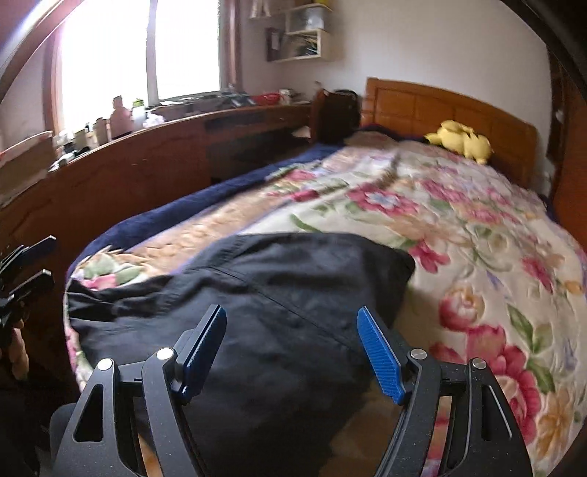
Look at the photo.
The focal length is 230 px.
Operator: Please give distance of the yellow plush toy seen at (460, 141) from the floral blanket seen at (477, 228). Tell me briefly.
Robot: Roughly 957mm in a straight line.
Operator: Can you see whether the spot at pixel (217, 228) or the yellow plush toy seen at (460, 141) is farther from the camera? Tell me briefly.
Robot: I think the yellow plush toy seen at (460, 141).
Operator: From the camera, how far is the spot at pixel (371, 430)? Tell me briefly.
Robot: Around 169mm.
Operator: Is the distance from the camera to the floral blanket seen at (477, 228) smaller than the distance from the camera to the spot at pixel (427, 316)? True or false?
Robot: false
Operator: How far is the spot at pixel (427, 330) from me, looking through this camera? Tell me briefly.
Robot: It's 271mm away.
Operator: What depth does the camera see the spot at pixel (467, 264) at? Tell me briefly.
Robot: It's 377mm away.
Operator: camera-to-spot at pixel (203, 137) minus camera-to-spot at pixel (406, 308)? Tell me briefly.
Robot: Close to 731mm.
